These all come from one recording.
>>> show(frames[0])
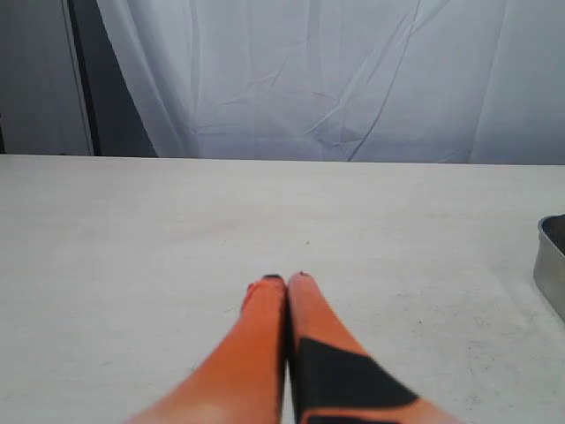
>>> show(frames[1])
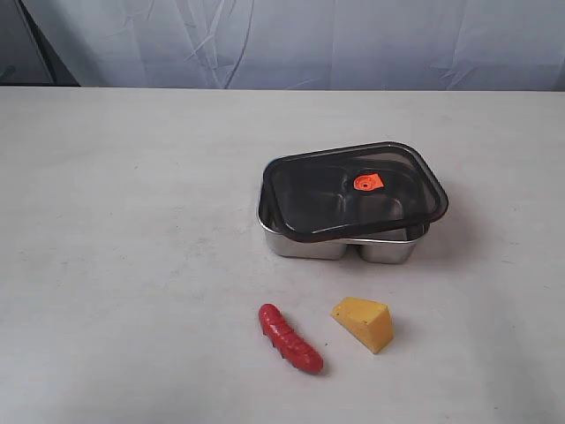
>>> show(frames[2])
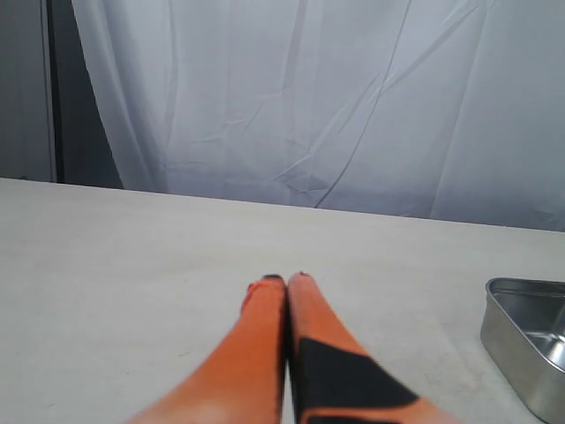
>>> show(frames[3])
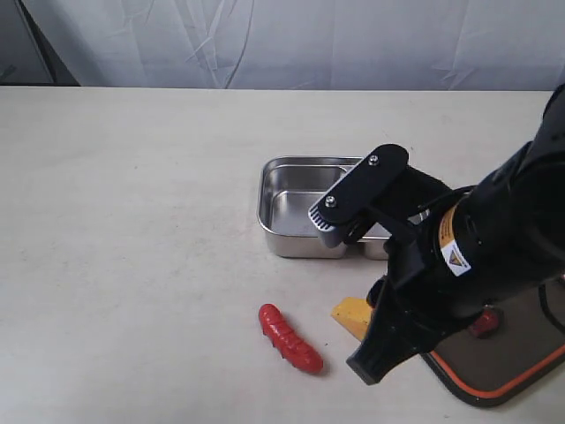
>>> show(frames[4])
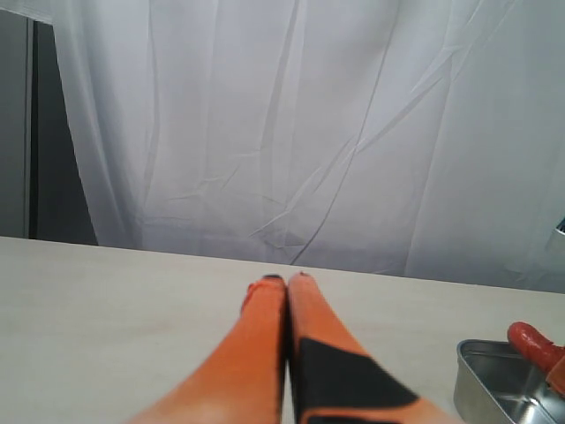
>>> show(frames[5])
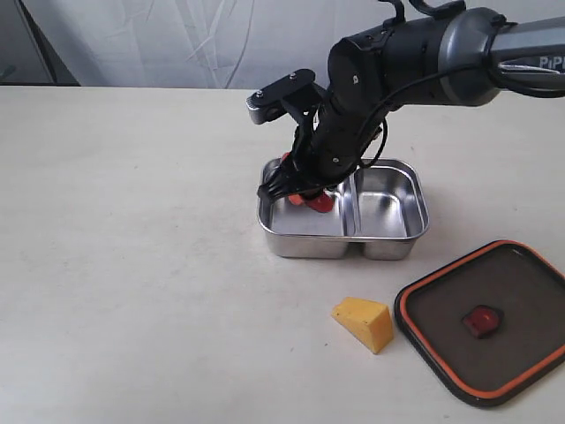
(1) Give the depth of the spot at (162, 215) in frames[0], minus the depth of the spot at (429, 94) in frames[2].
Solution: -20.2 centimetres
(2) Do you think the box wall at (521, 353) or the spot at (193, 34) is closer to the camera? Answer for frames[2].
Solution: the box wall at (521, 353)
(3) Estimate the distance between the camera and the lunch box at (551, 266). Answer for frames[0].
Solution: 40.7 centimetres
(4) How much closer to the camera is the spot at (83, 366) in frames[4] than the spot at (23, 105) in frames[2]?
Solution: 41.0 centimetres
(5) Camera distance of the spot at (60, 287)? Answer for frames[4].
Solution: 55.8 centimetres
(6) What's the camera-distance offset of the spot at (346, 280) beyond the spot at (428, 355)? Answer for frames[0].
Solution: 8.0 centimetres
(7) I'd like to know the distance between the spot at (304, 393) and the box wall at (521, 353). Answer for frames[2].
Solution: 39.8 centimetres
